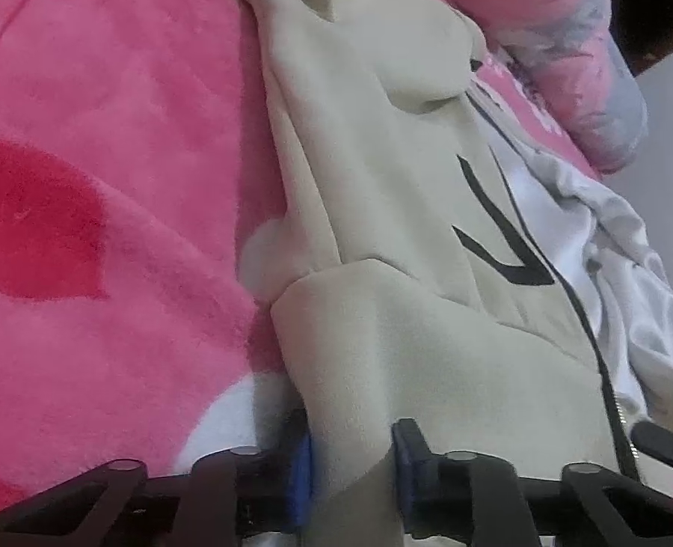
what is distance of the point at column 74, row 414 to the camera Estimated at 11 centimetres.
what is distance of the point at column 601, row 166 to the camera Estimated at 117 centimetres.
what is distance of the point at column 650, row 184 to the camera Estimated at 178 centimetres.
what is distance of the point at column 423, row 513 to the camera Estimated at 10 centimetres.
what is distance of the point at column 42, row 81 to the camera Estimated at 14 centimetres.
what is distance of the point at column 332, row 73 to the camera Estimated at 24 centimetres.
